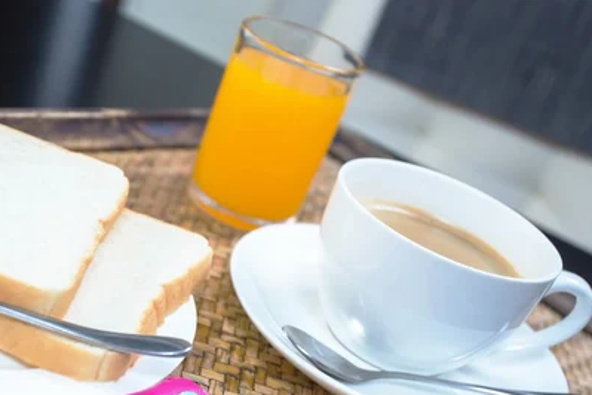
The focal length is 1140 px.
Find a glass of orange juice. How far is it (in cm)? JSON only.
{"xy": [272, 122], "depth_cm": 51.2}
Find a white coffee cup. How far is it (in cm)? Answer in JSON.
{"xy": [429, 284], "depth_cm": 40.6}
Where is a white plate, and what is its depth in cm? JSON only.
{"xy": [297, 305], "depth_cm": 45.6}
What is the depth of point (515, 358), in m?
0.465
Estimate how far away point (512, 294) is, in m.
0.405
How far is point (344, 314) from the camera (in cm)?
43.8
